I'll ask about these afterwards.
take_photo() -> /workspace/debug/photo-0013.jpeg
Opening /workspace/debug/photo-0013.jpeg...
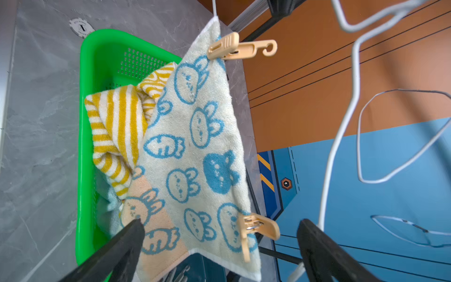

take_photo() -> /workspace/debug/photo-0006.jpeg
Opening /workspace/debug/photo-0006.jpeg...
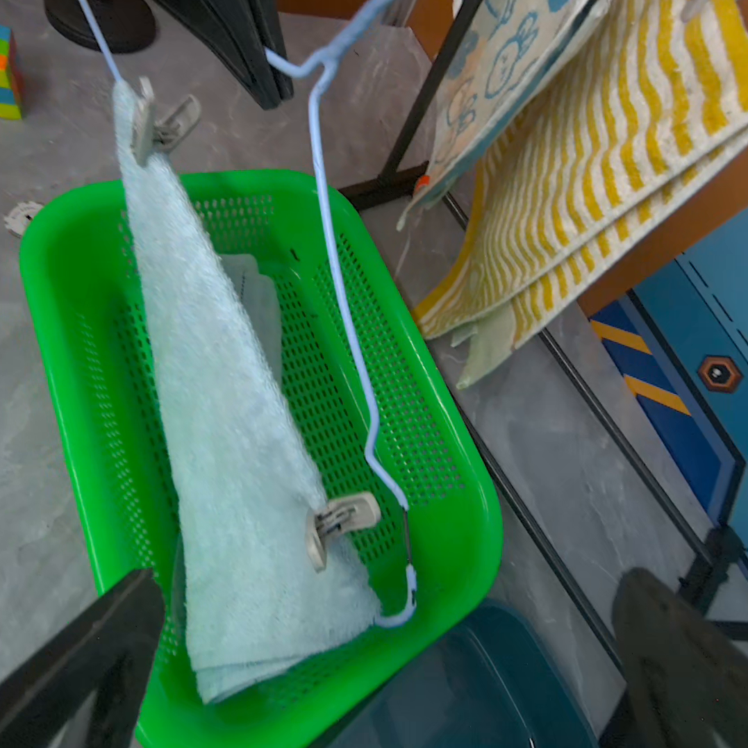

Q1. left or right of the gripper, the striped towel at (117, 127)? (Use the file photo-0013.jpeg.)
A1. left

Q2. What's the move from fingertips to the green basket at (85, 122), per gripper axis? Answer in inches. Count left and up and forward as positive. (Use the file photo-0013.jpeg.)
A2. +7.3, +0.4, +5.3

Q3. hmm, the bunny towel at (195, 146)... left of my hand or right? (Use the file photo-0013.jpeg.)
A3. left

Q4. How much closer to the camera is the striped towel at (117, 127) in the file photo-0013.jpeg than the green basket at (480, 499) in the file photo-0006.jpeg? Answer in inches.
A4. 5.8

